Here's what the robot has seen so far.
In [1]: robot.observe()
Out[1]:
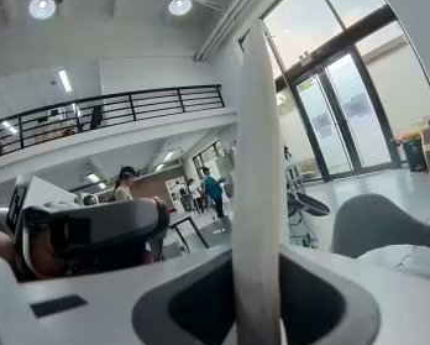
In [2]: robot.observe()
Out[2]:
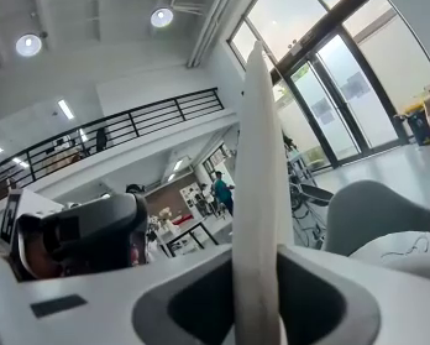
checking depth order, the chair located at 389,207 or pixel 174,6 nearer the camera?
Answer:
The chair located at 389,207
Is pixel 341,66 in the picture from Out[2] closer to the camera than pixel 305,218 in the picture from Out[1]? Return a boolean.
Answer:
False
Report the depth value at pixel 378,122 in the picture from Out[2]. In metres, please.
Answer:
2.40 m
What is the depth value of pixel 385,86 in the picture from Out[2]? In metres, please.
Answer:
2.03 m
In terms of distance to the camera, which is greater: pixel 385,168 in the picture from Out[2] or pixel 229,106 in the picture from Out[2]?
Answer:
Pixel 229,106 in the picture from Out[2]
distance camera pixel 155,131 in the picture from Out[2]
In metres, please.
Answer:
4.31 m
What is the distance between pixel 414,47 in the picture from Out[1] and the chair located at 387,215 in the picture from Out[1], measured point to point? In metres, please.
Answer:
3.00 m
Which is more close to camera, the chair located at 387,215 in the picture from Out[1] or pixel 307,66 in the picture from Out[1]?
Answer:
The chair located at 387,215 in the picture from Out[1]
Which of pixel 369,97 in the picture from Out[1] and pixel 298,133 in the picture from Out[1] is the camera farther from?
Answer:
Pixel 298,133 in the picture from Out[1]
